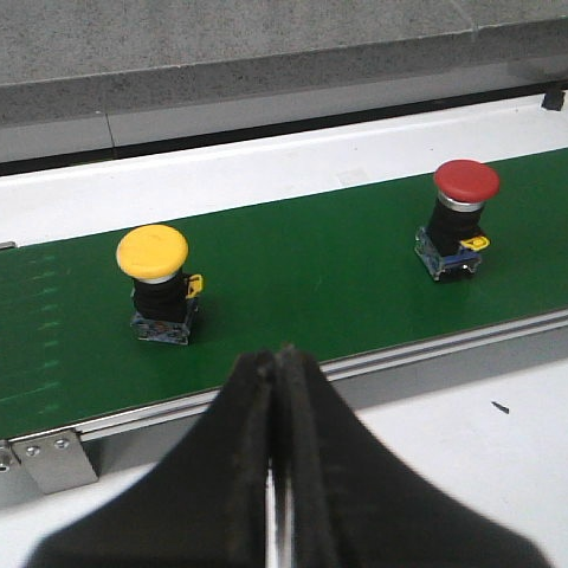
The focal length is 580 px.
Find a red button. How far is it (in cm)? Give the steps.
Pixel: (465, 180)
Endpoints: (434, 181), (498, 181)
Apparent span = 498 − 434 = 64 px
Physical span ≈ 3.7 cm
Depth = focal length × physical span / apparent span = 580 × 3.7 / 64 = 33.5 cm
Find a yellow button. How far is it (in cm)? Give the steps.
Pixel: (152, 251)
Endpoints: (116, 252), (187, 252)
Apparent span = 187 − 116 = 71 px
Physical span ≈ 3.8 cm
Depth = focal length × physical span / apparent span = 580 × 3.8 / 71 = 31.0 cm
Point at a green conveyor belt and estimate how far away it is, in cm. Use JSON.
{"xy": [15, 343], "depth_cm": 35.7}
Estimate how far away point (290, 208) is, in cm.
44.3
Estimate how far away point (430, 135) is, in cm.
62.1
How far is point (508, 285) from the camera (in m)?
0.391
